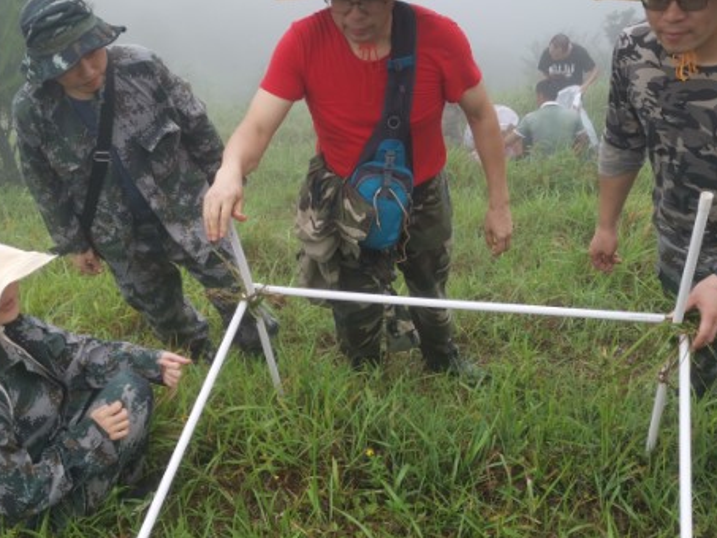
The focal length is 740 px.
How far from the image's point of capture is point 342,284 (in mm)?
2989

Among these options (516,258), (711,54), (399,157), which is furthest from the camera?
(516,258)

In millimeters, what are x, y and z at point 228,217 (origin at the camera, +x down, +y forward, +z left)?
(-153, 2239, 392)

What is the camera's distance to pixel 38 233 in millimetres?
5770

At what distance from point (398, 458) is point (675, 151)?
4.56ft

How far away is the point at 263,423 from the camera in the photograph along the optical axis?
2.73 meters

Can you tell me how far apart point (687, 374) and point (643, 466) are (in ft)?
2.14

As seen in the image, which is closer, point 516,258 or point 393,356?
point 393,356

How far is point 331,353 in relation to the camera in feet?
11.8

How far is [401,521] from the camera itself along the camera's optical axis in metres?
2.45

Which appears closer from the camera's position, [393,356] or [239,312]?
[239,312]

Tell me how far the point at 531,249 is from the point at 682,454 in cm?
301

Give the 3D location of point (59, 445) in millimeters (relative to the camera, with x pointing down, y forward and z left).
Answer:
(578, 2373, 978)

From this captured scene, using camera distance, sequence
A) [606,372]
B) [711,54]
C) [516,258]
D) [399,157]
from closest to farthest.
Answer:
1. [711,54]
2. [399,157]
3. [606,372]
4. [516,258]

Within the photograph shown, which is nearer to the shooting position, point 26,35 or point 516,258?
point 26,35

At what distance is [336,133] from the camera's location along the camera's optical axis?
2.67m

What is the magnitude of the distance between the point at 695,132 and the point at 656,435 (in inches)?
39.1

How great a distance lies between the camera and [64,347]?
8.30 feet

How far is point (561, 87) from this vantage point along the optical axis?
349 inches

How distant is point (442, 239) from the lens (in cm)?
300

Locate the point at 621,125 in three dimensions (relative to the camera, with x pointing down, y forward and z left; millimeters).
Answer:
(-483, 2587, -891)

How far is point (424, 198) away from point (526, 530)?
1253mm

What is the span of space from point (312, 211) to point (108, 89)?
954 mm
